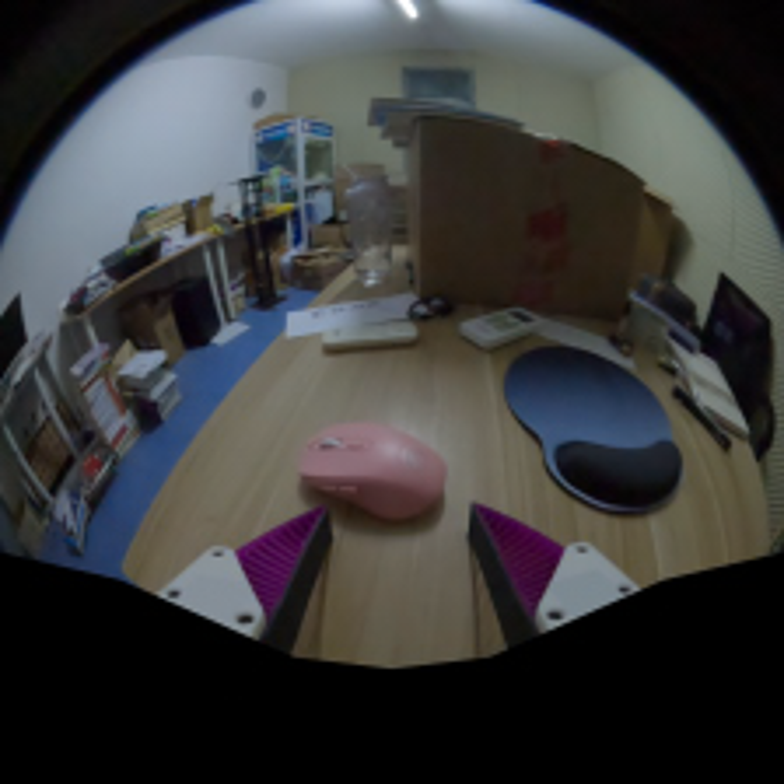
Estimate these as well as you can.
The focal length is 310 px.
1. In the displayed image, does the cardboard box at pixel <498, 215> lie down or up relative to the pink mouse?
Up
2. Is the cardboard box at pixel <498, 215> supposed to come closer to the camera or go farther from the camera to get to the pink mouse?
Closer
3. If the gripper fingers can only open to 9 centimetres, is the pink mouse too wide to fit between them?
No
